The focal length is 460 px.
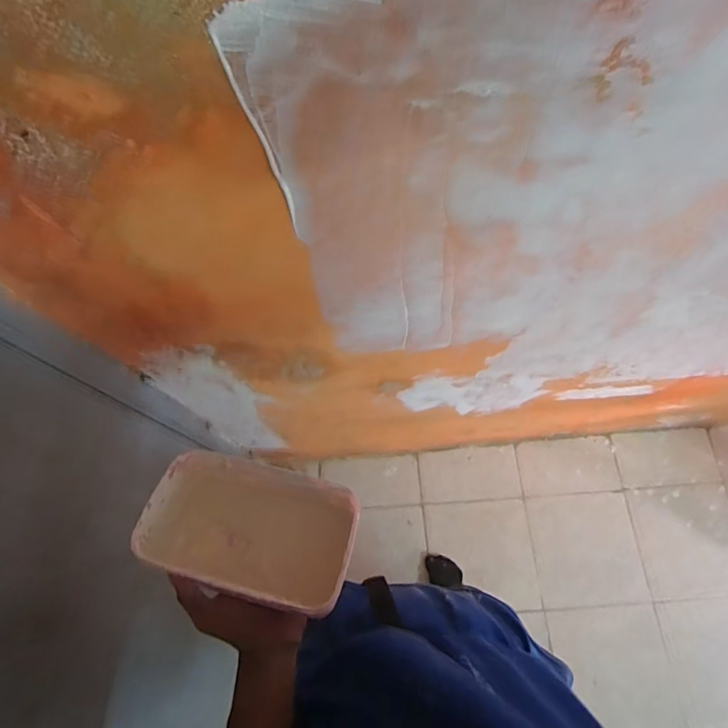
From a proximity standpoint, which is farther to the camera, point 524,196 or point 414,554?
point 414,554

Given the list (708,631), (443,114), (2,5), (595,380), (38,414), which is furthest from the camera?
(708,631)

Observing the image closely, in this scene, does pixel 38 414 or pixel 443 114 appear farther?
pixel 38 414

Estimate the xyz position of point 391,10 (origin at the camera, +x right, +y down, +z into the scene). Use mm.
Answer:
(13, -164, 216)

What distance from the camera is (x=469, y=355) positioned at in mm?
665

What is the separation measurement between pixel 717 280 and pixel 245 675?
615mm

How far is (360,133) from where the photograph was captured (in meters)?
0.279

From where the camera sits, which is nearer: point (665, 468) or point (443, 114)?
point (443, 114)

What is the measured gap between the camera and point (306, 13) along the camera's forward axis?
0.703 ft

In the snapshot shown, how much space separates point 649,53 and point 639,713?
1574 millimetres

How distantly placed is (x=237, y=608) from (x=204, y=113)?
397mm

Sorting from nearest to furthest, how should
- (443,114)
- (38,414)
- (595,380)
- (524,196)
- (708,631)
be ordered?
(443,114) → (524,196) → (38,414) → (595,380) → (708,631)

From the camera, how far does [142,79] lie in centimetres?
23.7

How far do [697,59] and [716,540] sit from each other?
1.448 metres

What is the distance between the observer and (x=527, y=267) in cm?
43.7

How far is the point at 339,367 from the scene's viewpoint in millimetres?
654

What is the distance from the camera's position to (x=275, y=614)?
42.9 centimetres

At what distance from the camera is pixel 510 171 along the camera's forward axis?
31.9cm

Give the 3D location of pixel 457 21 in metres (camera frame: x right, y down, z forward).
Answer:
(0.045, -0.164, 0.223)

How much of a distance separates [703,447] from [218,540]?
140.9 centimetres

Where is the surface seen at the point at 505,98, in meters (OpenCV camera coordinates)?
(0.081, -0.152, 0.265)

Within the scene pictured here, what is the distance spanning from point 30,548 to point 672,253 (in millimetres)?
665

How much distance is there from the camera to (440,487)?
137.6 cm
